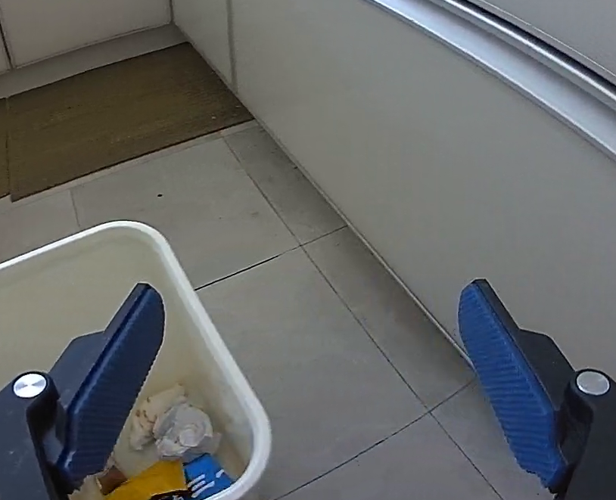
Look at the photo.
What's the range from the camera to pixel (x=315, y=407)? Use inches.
About 20.5in
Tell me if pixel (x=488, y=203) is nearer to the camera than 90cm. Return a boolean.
True
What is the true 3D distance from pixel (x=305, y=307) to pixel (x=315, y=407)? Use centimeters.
About 13.9cm
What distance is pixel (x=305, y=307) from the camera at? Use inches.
About 23.9in
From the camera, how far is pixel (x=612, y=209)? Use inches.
About 9.6in
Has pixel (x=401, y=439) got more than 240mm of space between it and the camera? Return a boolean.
True
